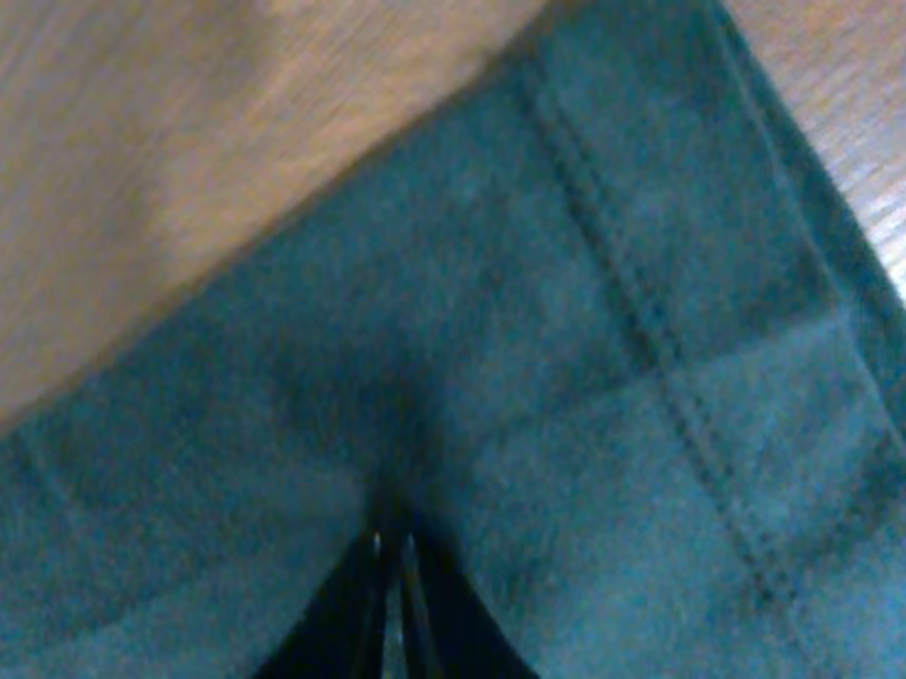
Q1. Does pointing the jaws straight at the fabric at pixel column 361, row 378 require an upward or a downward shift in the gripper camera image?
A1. up

